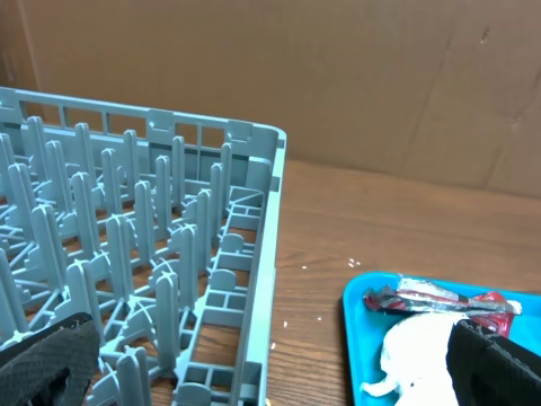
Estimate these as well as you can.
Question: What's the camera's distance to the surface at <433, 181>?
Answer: 24.4 in.

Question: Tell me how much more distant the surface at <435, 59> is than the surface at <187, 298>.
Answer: Roughly 9.0 in.

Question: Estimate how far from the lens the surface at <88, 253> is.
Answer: Close to 13.0 in.

